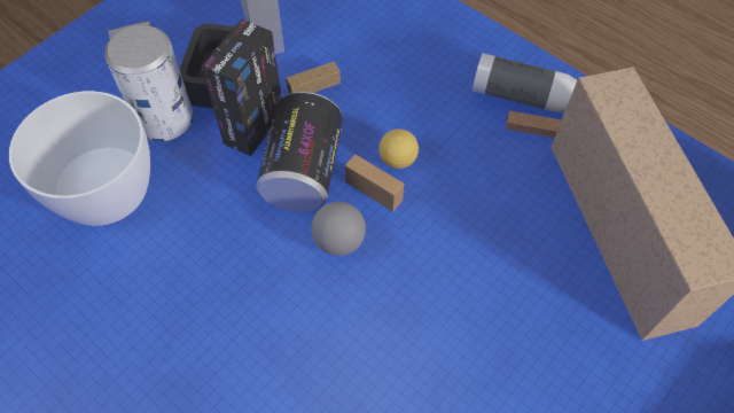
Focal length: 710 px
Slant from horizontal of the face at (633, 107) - 0 deg
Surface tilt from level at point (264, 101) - 90 deg
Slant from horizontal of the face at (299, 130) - 2 deg
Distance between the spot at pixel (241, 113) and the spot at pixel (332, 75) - 6 inches
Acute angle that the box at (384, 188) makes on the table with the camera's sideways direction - 36 deg
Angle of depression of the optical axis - 59 deg
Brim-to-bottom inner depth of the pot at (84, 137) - 3 inches
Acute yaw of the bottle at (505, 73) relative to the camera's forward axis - 72 deg
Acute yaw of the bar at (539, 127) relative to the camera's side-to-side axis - 13 deg
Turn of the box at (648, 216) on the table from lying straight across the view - 76 deg
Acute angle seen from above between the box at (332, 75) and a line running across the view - 24 deg
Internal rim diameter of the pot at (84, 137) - 5 inches
